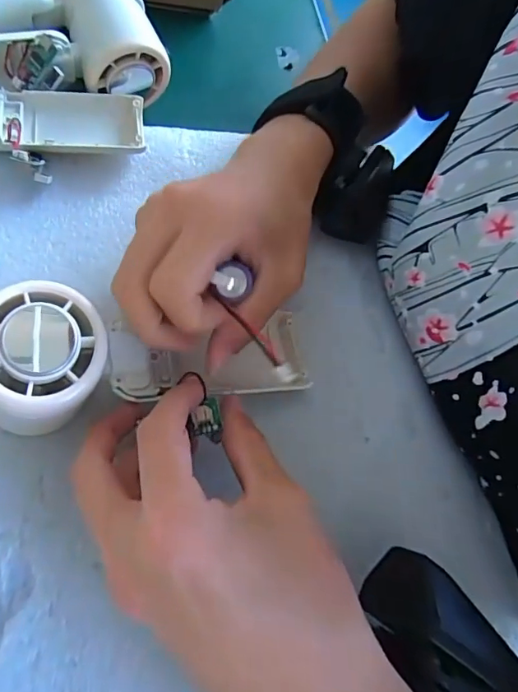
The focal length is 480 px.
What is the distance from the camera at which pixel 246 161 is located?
251 millimetres

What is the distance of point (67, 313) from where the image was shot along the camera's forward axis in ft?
0.625

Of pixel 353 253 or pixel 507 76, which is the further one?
pixel 353 253

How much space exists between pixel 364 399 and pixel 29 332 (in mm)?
180

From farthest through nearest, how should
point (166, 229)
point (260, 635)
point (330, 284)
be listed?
point (330, 284) > point (166, 229) > point (260, 635)

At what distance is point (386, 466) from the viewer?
27.8cm

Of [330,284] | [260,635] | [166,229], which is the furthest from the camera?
[330,284]

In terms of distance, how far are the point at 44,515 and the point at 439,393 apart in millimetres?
204

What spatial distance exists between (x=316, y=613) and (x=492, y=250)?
17.7 cm

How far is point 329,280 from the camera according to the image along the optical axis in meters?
0.300

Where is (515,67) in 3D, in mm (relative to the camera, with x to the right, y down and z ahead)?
(104, -119, 214)

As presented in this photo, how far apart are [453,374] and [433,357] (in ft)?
0.038

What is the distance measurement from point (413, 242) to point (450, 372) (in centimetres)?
6.9

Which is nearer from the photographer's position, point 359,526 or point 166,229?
point 166,229

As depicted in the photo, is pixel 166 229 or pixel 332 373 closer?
pixel 166 229

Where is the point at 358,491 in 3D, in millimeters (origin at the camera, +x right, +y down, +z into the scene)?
(44, 68, 269)

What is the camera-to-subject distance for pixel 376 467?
0.276 meters

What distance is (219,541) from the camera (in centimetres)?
15.9

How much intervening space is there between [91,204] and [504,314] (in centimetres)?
22.2

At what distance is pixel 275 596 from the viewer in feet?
0.540

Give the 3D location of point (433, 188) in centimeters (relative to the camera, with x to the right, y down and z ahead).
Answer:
(8.2, -8.0, 25.0)

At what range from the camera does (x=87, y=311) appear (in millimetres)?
195

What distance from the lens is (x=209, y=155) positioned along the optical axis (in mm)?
305
